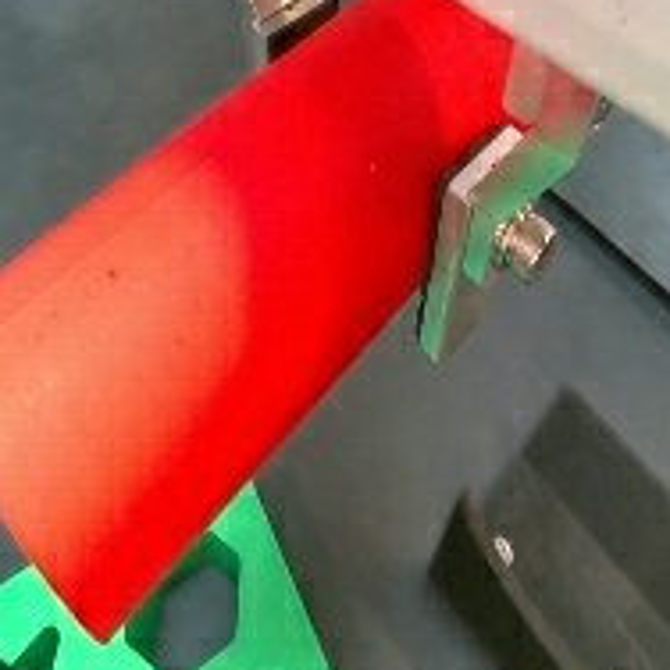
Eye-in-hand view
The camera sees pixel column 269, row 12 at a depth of 13.8 centimeters.
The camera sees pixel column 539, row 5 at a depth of 7.0 centimeters.
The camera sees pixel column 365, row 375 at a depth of 35.4 centimeters.
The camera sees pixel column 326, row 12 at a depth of 14.3 centimeters.
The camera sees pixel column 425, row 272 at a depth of 12.6 centimeters.
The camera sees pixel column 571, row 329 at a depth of 37.5 centimeters.
